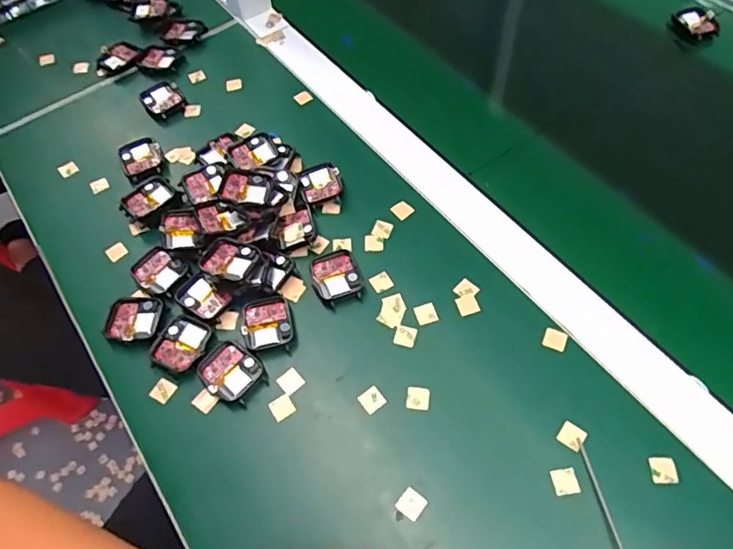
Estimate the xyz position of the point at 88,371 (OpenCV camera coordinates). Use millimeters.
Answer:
(-433, 152, 840)

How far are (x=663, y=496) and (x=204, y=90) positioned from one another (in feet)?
1.794

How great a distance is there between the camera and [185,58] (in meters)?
0.585

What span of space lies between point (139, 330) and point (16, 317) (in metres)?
0.483

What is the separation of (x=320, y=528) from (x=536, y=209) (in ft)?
1.024

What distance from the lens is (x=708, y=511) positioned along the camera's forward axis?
1.100 feet

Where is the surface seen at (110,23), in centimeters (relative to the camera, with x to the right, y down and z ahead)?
(-29.3, -28.7, 61.6)

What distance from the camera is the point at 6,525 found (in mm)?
302

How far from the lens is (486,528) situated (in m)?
0.341

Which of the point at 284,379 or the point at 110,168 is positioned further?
the point at 110,168

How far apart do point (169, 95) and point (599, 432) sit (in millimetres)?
500

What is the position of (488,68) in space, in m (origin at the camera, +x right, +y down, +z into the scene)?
(0.234, -0.395, 1.034)

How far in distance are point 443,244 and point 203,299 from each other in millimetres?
199

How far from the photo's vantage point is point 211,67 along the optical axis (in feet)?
1.938

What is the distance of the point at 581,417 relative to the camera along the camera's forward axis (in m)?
0.370

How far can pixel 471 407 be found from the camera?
379 mm

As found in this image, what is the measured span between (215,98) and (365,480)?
1.349 ft

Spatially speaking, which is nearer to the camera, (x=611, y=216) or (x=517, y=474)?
(x=517, y=474)

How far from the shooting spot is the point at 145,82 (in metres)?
0.573

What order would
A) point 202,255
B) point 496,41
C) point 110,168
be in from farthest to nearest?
point 496,41, point 110,168, point 202,255

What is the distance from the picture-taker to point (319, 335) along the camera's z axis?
1.362ft

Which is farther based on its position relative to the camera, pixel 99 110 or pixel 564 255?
pixel 99 110

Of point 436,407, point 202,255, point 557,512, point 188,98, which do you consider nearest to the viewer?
point 557,512
